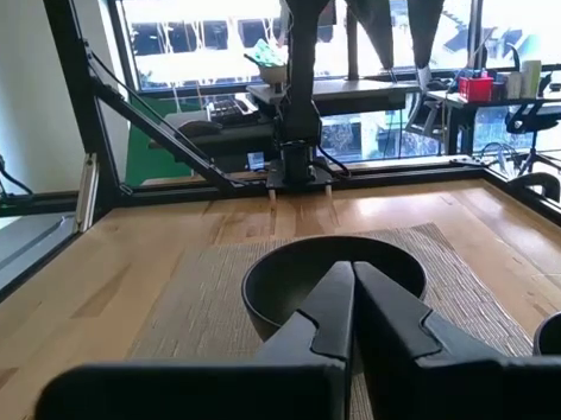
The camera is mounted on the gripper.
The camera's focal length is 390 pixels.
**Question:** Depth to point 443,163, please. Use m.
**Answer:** 0.785 m.

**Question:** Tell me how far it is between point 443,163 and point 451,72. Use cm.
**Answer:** 287.4 cm.

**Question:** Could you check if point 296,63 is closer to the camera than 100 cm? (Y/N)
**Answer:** Y.

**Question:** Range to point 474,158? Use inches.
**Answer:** 30.5 in.

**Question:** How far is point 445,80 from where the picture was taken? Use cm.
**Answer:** 299.7 cm.

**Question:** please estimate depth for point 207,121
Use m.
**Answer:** 1.055 m.

